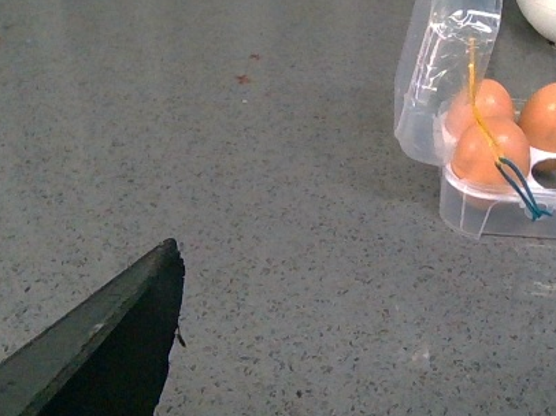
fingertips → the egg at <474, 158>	20.0 cm.
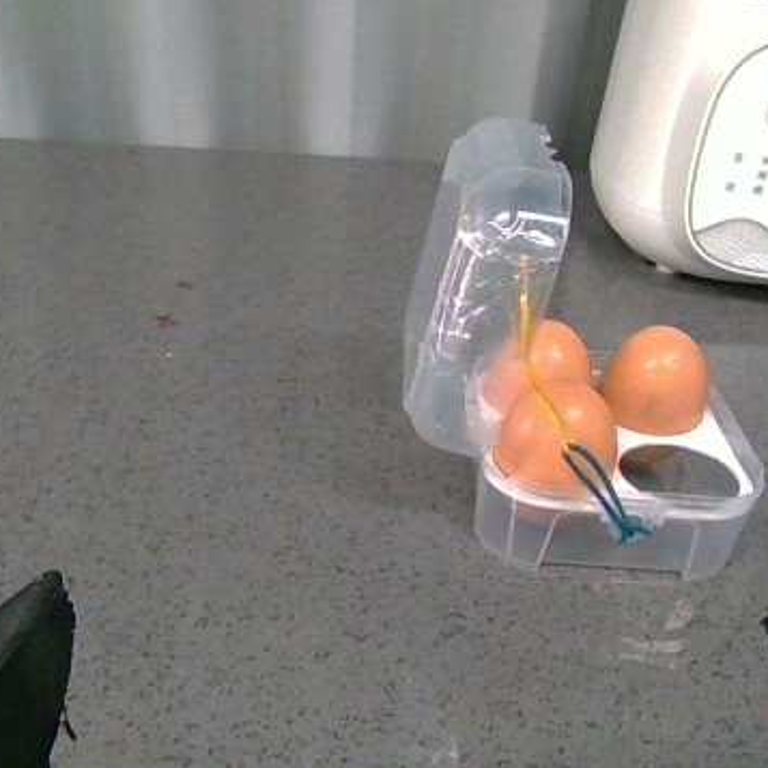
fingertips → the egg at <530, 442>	20.0 cm.
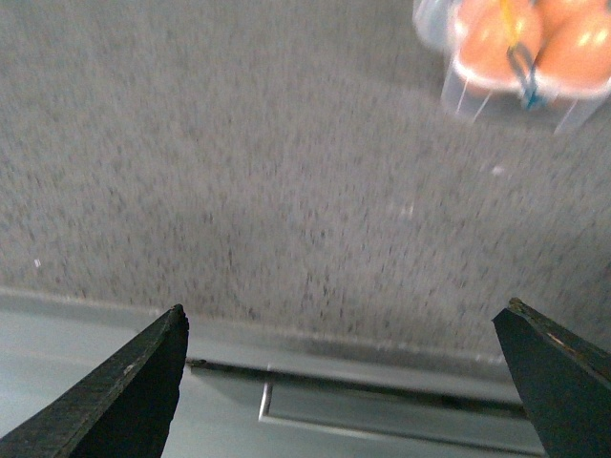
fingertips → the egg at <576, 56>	21.1 cm.
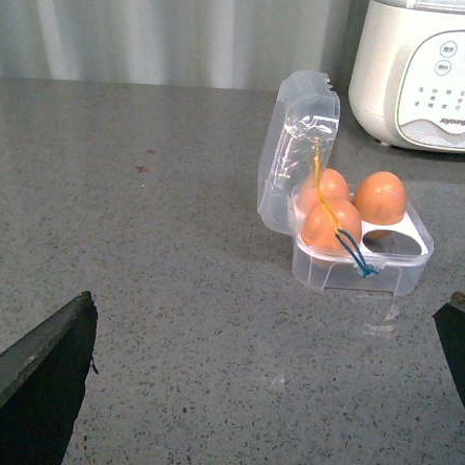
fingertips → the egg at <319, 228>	20.0 cm.
